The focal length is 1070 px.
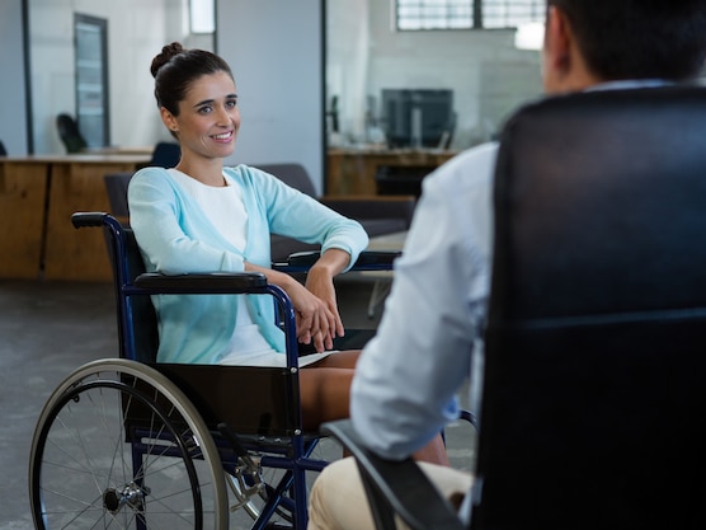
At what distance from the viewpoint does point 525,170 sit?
90cm

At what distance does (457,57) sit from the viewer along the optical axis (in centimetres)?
764

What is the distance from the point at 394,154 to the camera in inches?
310

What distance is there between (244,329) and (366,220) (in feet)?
14.0

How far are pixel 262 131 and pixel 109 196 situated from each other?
2.46 meters

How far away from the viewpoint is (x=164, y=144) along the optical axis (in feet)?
23.2

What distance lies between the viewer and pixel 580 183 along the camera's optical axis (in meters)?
0.91

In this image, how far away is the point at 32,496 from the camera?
6.97ft

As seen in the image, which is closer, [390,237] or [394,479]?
[394,479]

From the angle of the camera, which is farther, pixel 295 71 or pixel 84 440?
pixel 295 71

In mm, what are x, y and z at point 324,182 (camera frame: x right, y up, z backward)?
(-213, 615, -7973)

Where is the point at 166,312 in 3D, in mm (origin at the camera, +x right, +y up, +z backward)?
(-360, -91, -2073)

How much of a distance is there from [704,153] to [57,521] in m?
2.22

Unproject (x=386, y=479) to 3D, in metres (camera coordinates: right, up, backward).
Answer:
(0.04, -0.22, -1.12)

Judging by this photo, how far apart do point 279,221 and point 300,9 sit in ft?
18.8

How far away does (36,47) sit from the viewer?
9.37 metres

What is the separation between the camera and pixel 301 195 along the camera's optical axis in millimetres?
2278

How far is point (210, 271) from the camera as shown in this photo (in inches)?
77.4

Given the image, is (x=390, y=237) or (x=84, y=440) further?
(x=390, y=237)

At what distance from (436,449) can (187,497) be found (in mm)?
1337

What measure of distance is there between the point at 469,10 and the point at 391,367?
6.81 meters

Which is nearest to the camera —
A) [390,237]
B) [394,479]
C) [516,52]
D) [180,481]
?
[394,479]

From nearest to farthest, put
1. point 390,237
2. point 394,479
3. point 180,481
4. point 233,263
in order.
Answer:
point 394,479
point 233,263
point 180,481
point 390,237
